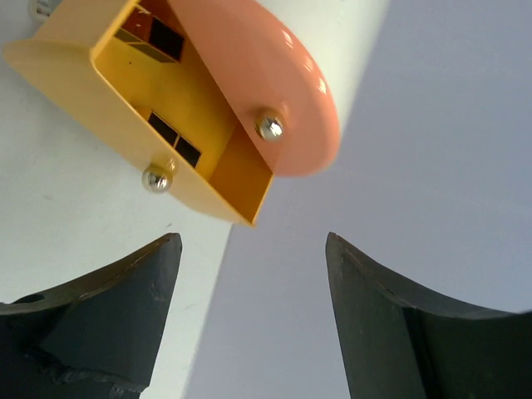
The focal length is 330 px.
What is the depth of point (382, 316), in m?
0.08
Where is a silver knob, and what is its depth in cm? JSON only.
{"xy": [155, 178], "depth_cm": 25.9}
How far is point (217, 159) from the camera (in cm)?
37.9
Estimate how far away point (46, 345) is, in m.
0.06
